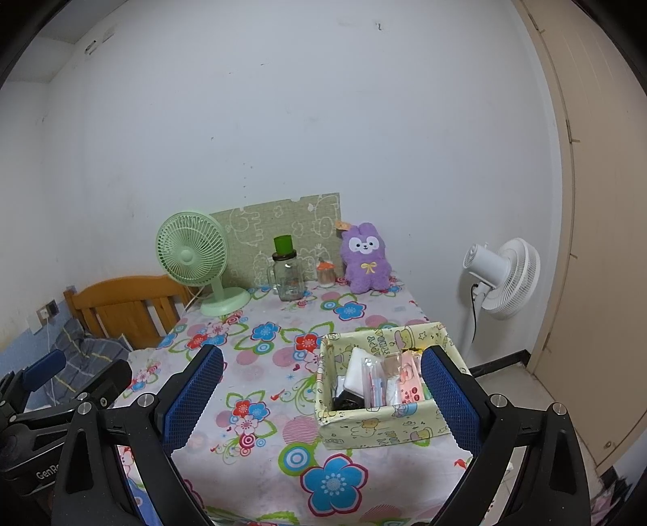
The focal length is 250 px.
shallower of the green desk fan at (192,243) and the purple plush rabbit at (362,245): The green desk fan.
the purple plush rabbit at (362,245) width estimate: 12.2 cm.
